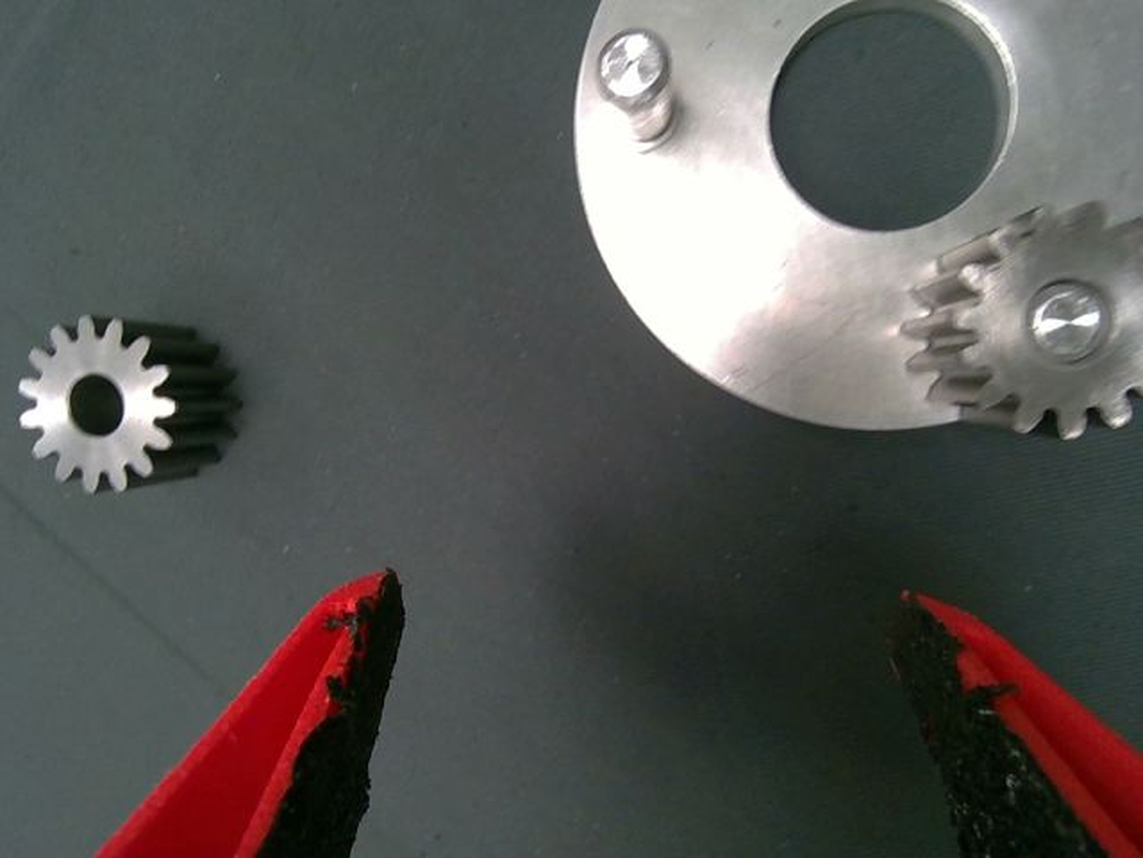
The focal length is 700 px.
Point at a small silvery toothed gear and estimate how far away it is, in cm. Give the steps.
Position in the image: (133, 406)
Endpoints: (125, 322), (134, 486)
Size in the image = √((134 - 125)² + (486 - 322)²) = 164 px
Physical size ≈ 3.8 cm
Depth = focal length × physical size / size in the image = 700 × 3.8 / 164 = 16.2 cm
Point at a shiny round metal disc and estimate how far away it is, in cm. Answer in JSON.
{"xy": [783, 302], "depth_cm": 15.3}
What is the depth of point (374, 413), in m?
0.174
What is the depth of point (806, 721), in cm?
16.5
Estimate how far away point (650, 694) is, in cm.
16.9
